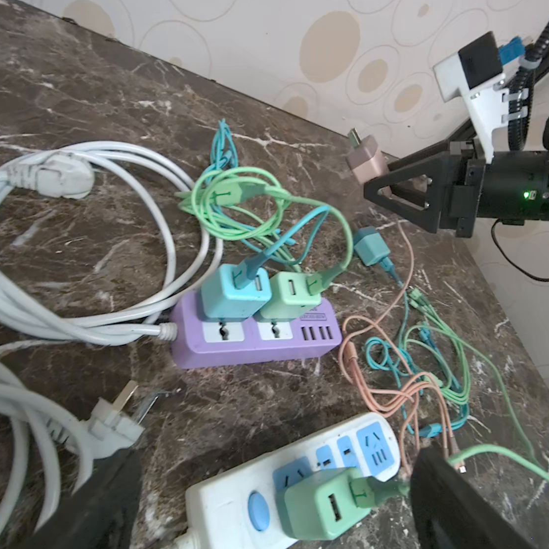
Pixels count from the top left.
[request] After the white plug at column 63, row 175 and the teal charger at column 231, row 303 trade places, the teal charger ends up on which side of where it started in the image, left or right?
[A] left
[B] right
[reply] [A] left
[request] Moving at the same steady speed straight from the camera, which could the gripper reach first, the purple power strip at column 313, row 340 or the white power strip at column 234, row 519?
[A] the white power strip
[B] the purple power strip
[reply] [A] the white power strip
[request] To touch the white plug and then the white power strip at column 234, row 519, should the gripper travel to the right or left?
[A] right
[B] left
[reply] [A] right
